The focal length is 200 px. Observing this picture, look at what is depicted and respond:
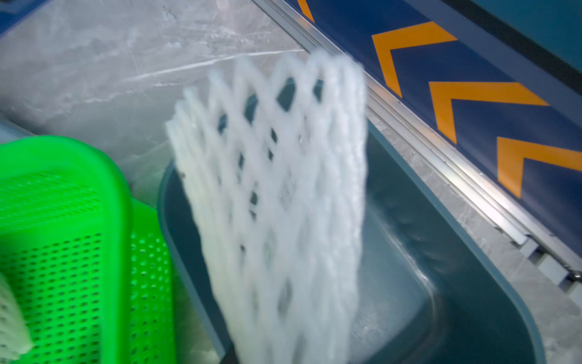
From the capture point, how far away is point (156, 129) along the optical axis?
23.8 cm

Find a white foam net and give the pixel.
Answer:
[276,194]

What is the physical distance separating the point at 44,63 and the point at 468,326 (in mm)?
542

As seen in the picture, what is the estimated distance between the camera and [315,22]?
0.986 feet

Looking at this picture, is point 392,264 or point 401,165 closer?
point 401,165

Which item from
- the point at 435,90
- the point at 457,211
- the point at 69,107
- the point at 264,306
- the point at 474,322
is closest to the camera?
the point at 264,306

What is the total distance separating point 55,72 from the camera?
10.70 inches

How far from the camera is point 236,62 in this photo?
9.70 inches

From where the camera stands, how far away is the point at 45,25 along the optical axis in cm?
29.3

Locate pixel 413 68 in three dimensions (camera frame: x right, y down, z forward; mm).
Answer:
(143, -113, 226)

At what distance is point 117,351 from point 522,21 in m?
0.305

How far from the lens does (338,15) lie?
260mm

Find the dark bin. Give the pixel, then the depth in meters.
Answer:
[441, 283], 0.169 meters

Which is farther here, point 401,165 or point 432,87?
point 432,87

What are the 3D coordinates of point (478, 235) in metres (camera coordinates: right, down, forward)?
(0.177, 0.049, 0.185)

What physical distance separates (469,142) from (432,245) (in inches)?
5.97

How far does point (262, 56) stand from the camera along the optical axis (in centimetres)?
24.7

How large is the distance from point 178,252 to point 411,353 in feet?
0.648

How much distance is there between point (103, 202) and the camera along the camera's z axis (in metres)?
0.118
